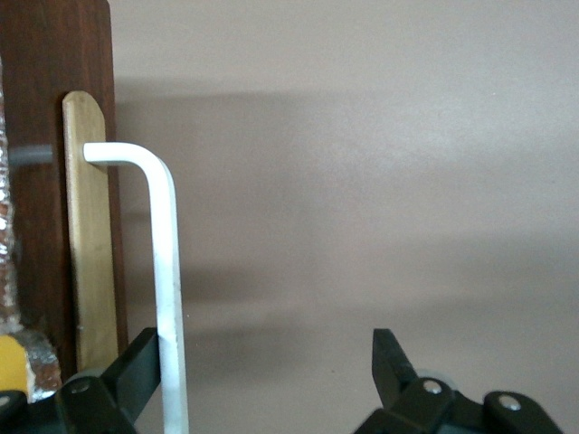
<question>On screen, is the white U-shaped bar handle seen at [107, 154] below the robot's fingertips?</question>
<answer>no</answer>
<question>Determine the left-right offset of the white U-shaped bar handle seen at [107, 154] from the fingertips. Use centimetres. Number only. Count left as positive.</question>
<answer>6.3</answer>
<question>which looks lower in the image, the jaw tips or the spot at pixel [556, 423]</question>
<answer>the spot at pixel [556, 423]</answer>
